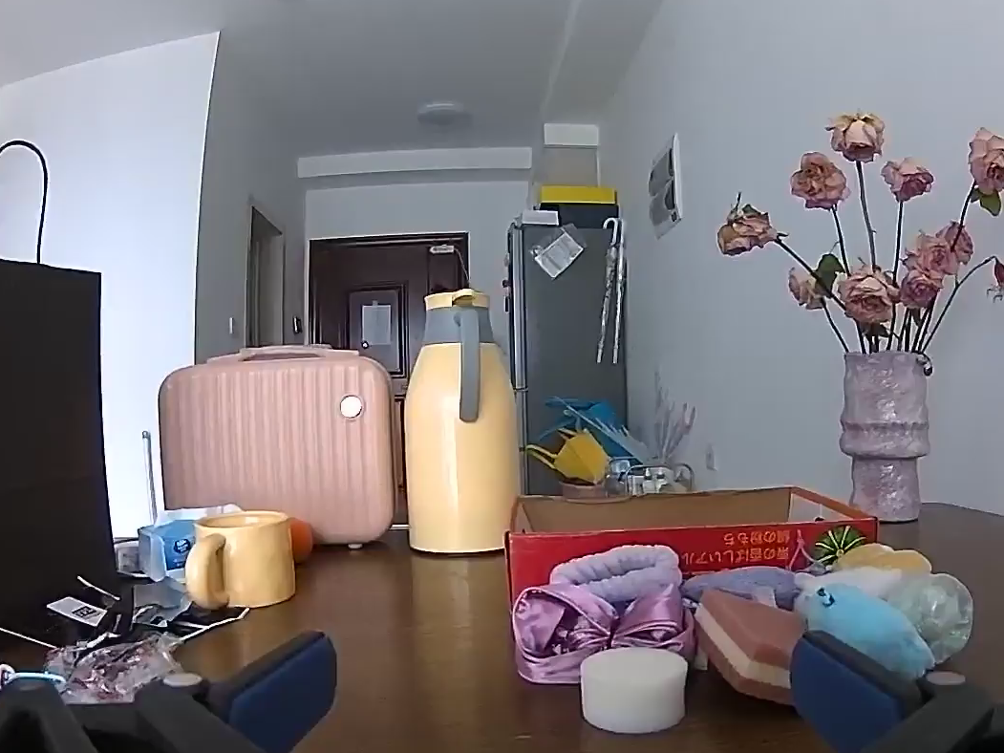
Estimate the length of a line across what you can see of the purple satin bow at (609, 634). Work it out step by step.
True size ≈ 11.2 cm
Opposite edges: (514, 634), (693, 634)
Size in pixels = 693 - 514 = 179 px
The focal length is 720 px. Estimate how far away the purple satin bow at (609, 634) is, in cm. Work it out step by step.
Distance from the camera = focal length × true size / size in pixels = 720 × 11.2 / 179 = 45.1 cm
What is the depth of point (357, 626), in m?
0.561
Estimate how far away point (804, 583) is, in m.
0.505
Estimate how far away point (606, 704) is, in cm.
37.2
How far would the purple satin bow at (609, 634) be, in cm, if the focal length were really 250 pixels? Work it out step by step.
Distance from the camera = focal length × true size / size in pixels = 250 × 11.2 / 179 = 15.6 cm
